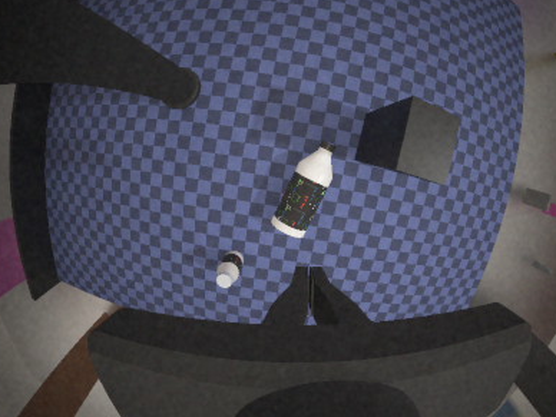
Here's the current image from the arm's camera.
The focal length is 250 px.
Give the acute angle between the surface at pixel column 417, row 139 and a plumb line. approximately 90 deg
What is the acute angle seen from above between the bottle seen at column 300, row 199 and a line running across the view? approximately 65 deg
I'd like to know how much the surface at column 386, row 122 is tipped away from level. approximately 90 deg
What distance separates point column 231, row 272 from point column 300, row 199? approximately 19.4cm
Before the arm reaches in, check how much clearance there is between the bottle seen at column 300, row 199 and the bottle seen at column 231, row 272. approximately 11.3cm
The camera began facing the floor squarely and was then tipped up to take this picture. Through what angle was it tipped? approximately 14 deg
